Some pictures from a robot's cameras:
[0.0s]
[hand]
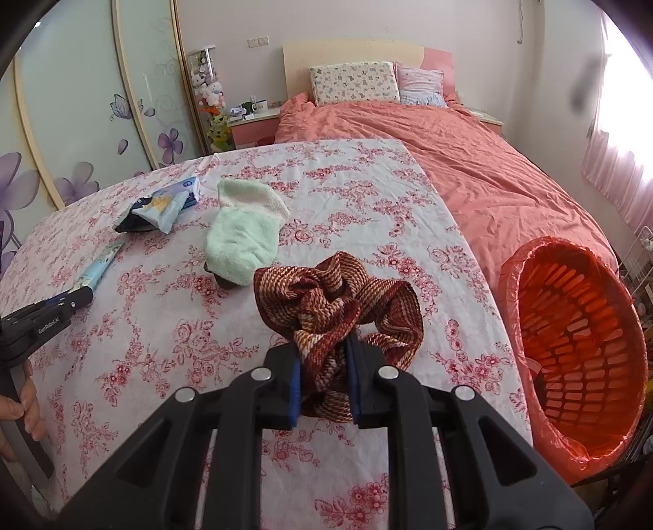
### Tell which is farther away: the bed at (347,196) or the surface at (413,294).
The bed at (347,196) is more distant.

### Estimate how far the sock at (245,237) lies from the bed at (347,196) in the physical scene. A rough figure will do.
Roughly 128 millimetres.

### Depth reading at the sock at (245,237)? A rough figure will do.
Depth: 186 millimetres.

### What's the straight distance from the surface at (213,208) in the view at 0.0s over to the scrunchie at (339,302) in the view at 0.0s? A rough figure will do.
Around 226 millimetres.

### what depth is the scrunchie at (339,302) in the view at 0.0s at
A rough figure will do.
The scrunchie at (339,302) in the view at 0.0s sits about 112 millimetres away.

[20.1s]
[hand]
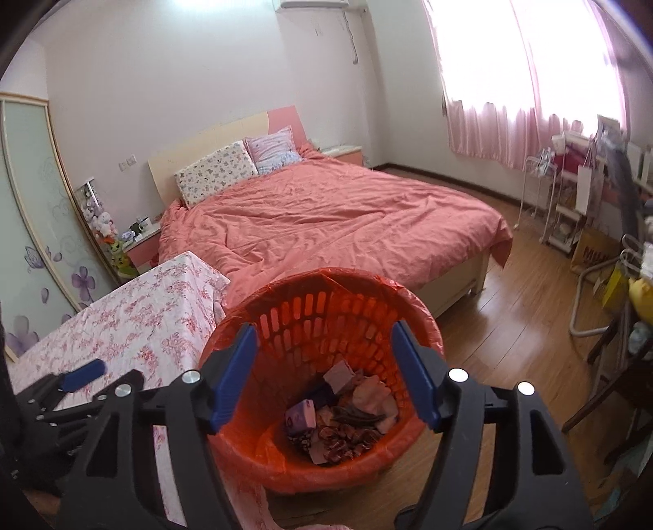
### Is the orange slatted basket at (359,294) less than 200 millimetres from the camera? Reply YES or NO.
NO

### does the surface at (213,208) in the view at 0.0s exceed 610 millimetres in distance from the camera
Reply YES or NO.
NO

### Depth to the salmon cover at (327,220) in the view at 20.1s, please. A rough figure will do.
The salmon cover at (327,220) in the view at 20.1s sits about 1085 millimetres away.

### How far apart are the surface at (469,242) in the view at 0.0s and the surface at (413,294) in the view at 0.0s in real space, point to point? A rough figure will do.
Approximately 527 millimetres.

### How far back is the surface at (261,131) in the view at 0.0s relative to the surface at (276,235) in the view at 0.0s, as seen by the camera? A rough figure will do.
Something like 1486 millimetres.

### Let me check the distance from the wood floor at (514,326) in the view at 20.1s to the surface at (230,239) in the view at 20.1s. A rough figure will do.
Roughly 1437 millimetres in a straight line.

